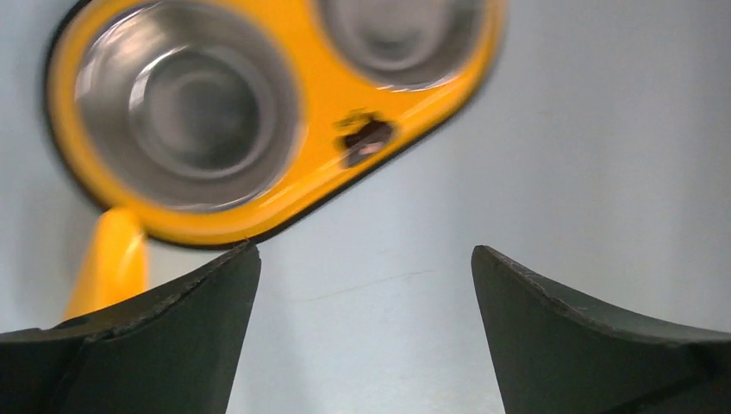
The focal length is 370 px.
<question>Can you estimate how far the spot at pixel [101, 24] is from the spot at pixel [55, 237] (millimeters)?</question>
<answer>157</answer>
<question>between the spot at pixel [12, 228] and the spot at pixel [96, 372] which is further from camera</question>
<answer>spot at pixel [12, 228]</answer>
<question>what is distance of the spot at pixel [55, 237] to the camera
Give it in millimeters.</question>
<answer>272</answer>
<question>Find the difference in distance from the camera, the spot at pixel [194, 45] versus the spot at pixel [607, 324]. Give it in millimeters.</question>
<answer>199</answer>
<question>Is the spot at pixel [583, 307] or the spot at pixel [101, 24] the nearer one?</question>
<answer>spot at pixel [583, 307]</answer>
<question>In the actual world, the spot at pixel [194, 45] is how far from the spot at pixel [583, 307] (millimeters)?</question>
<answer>293</answer>
